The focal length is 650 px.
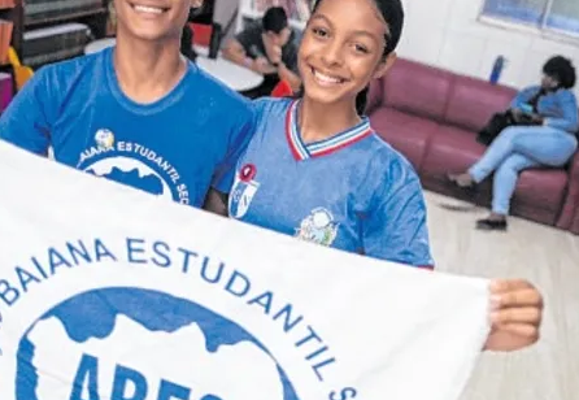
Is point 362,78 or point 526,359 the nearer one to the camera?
point 362,78

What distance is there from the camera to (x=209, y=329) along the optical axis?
1058 mm

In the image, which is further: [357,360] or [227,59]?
[227,59]

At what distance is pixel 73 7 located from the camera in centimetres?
428

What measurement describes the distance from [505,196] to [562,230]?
21.2 inches

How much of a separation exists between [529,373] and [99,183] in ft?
8.38

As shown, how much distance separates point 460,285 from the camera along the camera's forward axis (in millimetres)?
939

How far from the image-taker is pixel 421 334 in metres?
0.99

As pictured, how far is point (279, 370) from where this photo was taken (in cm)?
105

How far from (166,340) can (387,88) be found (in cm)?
442

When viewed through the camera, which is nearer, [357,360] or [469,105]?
[357,360]

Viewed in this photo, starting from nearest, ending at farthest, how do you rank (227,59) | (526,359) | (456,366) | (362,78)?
(456,366)
(362,78)
(526,359)
(227,59)

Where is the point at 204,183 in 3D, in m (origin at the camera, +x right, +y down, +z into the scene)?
(-0.17, -0.03, 1.34)

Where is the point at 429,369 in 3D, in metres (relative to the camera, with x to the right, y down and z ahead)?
(0.21, 0.26, 1.00)

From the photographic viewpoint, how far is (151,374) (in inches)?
43.2

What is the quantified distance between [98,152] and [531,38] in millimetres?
4556

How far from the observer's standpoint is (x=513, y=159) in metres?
4.53

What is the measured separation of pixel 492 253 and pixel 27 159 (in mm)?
3522

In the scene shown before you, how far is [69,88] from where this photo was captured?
4.20 ft

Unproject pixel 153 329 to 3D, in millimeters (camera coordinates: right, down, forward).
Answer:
(-221, 210, 1081)

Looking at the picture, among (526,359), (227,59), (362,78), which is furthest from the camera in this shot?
(227,59)

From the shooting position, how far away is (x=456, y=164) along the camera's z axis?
187 inches

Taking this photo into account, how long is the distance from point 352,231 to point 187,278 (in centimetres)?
32
